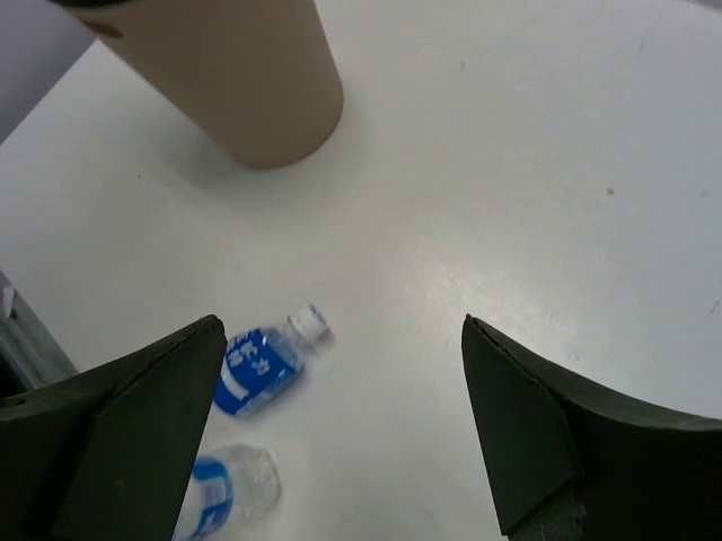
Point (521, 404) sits 3.7 in from the camera.
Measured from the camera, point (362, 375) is 16.2 in away.
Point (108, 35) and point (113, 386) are 12.7 in apart.
